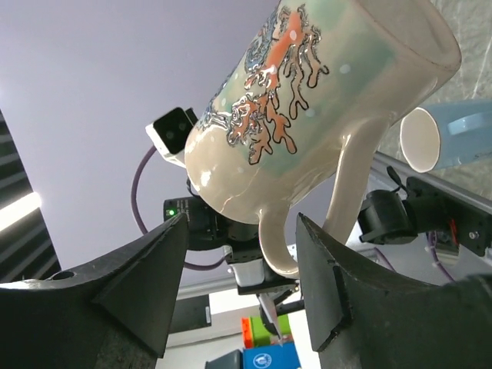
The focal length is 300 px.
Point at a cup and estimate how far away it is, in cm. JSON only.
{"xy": [332, 71], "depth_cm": 11.4}
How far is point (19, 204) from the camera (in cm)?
215.2
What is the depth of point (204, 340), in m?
3.029
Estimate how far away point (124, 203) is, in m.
0.773
